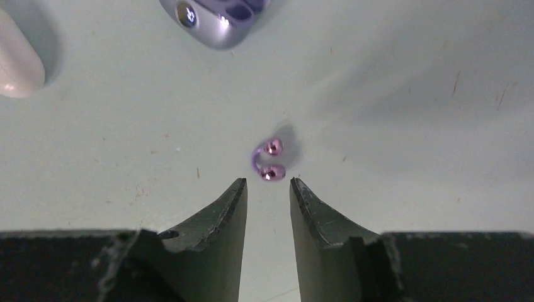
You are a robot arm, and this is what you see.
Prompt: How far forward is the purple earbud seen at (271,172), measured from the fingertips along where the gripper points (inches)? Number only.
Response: 1.2

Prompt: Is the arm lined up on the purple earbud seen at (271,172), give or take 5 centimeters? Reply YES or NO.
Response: YES

